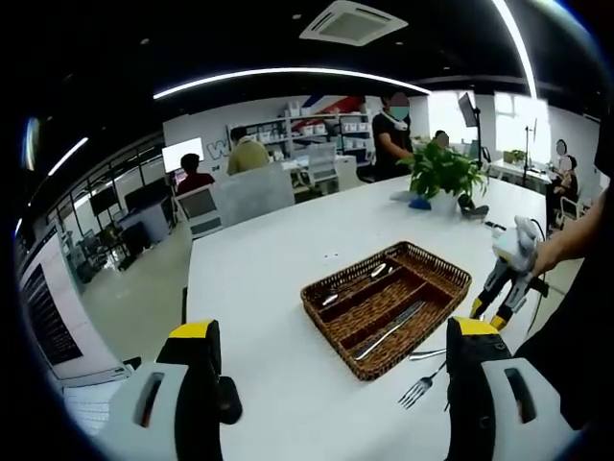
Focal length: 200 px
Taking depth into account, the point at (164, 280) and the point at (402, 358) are two hundred seventy-six centimetres apart.
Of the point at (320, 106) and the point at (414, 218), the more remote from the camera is the point at (320, 106).
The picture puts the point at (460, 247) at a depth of fifty-eight centimetres.
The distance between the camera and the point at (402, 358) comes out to thirty centimetres.
